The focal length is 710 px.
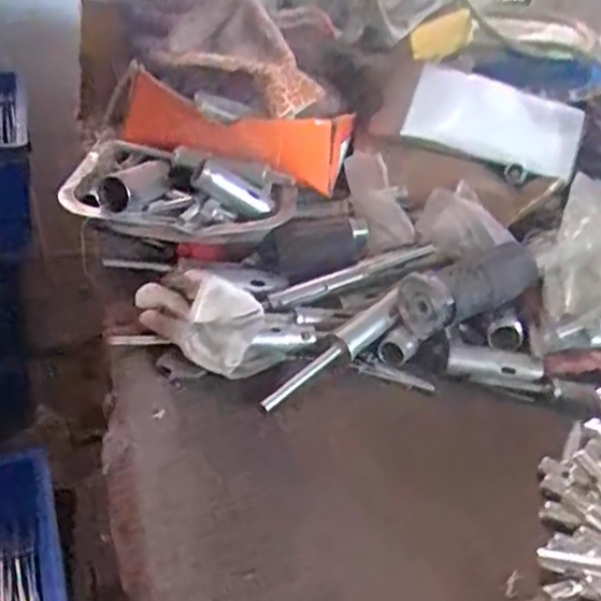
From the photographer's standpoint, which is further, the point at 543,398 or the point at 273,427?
the point at 543,398

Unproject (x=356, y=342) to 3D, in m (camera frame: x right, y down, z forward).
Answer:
(0.040, 0.030, 0.505)

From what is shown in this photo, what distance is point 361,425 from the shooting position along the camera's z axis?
466mm

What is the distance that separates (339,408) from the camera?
473 millimetres

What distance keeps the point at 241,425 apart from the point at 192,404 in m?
0.034

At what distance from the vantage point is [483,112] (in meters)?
0.636

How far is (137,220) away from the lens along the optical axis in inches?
21.95

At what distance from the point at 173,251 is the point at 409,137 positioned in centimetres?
22.8

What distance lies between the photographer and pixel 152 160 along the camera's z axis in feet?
1.936

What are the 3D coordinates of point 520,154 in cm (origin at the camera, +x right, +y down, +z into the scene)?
(20.2, -13.4, 66.6)

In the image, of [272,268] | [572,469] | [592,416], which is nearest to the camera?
[572,469]

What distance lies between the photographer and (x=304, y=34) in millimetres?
685

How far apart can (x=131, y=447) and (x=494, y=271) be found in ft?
0.971

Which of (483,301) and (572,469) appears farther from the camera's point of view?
(483,301)

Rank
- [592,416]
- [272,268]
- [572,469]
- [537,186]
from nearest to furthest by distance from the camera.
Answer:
[572,469] < [592,416] < [272,268] < [537,186]

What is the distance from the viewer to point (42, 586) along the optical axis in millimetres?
688

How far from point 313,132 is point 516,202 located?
0.615 ft

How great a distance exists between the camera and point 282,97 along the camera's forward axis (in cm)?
57.5

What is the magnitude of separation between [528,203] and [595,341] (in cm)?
15.8

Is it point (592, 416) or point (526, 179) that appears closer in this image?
point (592, 416)

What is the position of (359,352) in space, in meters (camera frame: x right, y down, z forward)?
(0.042, 0.037, 0.510)

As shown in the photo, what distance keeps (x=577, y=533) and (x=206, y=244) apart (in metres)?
0.327

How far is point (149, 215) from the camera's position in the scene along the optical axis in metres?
0.566
